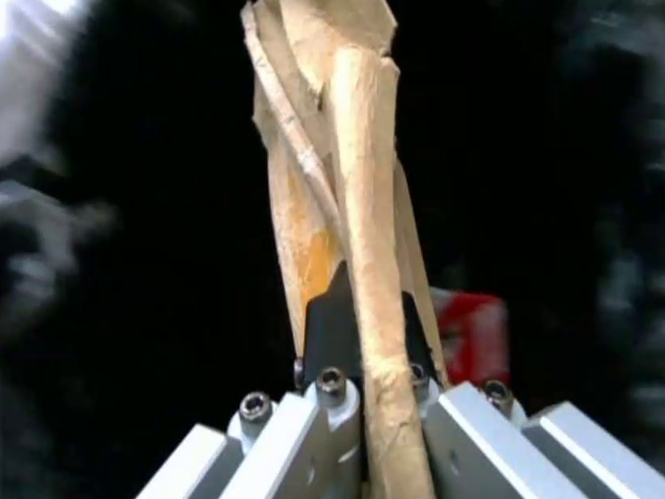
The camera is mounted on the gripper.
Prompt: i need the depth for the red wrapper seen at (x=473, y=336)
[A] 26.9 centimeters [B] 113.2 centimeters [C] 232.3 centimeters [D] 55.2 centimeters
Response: [A]

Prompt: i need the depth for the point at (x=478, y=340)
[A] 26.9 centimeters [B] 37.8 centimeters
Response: [A]

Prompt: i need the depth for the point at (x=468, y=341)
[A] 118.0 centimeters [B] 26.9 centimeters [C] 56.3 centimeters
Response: [B]

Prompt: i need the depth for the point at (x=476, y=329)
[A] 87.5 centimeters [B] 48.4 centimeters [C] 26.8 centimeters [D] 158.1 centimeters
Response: [C]

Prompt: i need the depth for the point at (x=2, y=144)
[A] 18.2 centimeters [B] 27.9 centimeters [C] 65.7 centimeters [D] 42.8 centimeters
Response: [D]

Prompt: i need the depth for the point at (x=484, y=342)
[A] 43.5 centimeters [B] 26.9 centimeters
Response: [B]

